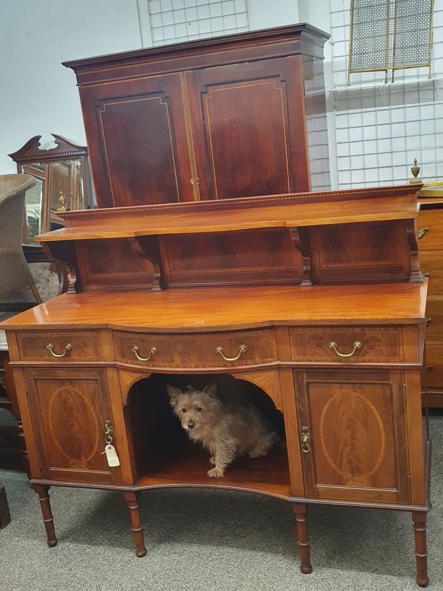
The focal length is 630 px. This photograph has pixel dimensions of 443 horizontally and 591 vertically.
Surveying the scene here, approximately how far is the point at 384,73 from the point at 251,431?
2.42 metres

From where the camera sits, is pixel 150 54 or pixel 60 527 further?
pixel 150 54

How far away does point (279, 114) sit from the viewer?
10.3ft

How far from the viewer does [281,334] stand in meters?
2.12

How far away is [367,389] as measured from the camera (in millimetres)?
2090

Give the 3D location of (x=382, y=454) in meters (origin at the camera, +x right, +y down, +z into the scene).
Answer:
(0.55, 0.54, 2.12)

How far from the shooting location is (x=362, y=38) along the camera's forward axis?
11.9 ft

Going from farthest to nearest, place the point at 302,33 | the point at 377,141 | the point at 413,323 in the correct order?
the point at 377,141
the point at 302,33
the point at 413,323

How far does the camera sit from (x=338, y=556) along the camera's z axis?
2.37m

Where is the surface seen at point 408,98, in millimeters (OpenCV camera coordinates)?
(1125, -1186, 3764)

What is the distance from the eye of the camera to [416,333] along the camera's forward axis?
1.97 metres

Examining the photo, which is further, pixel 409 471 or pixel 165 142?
pixel 165 142

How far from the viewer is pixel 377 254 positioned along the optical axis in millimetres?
2451

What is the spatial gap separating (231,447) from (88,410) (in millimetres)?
589

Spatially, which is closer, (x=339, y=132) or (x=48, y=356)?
(x=48, y=356)

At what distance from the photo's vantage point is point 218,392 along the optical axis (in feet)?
9.43

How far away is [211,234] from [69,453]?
3.54ft

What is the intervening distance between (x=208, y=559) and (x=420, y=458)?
0.94 metres

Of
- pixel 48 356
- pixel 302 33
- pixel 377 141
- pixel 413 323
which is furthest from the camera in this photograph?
pixel 377 141

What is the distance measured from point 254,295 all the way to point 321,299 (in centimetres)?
31

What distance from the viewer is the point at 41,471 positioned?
8.45ft

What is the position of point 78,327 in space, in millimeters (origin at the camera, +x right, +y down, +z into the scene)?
(-533, 119, 2330)

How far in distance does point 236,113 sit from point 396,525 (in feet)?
6.81
